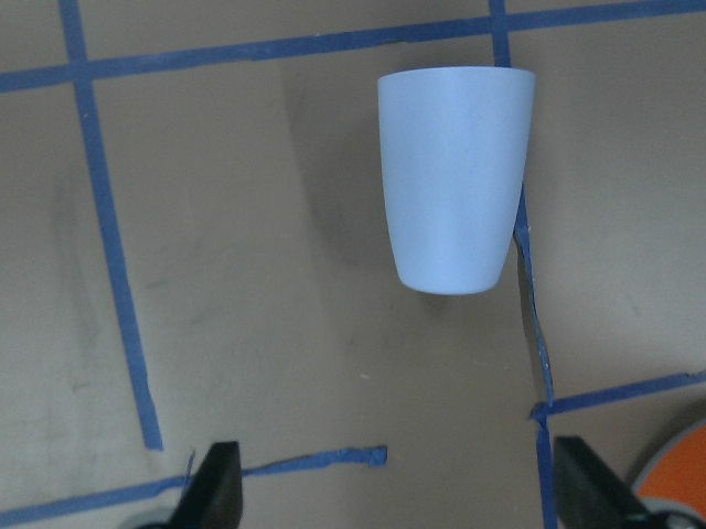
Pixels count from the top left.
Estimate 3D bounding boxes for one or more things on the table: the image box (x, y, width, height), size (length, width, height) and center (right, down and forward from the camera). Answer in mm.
light blue cup: [378, 66, 157, 228], [107, 71, 67], [50, -42, 274] mm

